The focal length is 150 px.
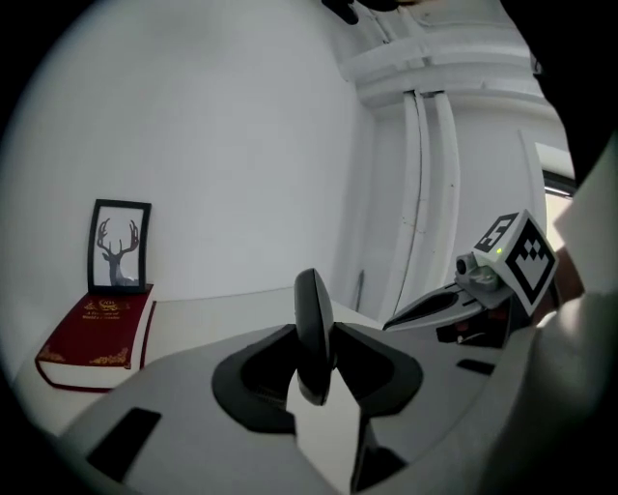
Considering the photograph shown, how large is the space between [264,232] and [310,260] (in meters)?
0.253

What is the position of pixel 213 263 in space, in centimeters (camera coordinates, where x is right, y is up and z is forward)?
(-27.0, -3.9, 36.0)

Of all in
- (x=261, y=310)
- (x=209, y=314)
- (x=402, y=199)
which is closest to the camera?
(x=209, y=314)

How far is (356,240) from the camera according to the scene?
891mm

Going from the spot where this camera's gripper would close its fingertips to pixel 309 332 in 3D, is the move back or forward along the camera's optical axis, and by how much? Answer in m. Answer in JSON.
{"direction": "back", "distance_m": 0.022}

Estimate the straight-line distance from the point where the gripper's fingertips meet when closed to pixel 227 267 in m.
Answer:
0.376

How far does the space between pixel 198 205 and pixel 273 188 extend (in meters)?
0.234

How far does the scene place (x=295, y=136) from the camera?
0.457 metres

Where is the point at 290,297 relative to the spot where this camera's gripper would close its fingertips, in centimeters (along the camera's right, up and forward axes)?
(-8.0, -11.2, 37.7)

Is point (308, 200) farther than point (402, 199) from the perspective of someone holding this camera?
No

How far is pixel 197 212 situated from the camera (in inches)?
12.13

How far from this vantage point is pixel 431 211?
538 millimetres

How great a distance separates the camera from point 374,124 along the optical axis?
846mm

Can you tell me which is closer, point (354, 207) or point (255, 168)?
point (255, 168)

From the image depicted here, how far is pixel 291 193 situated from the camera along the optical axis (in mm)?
499

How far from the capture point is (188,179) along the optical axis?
27.5cm

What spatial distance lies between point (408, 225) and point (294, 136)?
62.6cm

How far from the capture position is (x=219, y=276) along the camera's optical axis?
37.5 centimetres

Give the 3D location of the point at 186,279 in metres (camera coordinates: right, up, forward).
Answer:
(-0.327, -0.080, 0.311)

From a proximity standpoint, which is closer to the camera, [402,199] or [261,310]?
[261,310]

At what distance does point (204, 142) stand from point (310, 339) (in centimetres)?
47.2

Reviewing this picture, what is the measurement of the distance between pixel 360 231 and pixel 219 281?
2.682 feet

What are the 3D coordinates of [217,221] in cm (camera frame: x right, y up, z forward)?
(-25.2, 7.5, 35.0)

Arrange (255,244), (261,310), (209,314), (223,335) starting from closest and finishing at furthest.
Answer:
(223,335)
(209,314)
(261,310)
(255,244)

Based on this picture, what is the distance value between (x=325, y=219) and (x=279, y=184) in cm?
27.4

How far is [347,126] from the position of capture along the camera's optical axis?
25.20 inches

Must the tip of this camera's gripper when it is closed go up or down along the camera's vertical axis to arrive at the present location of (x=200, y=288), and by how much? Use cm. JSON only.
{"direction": "down", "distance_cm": 5.5}
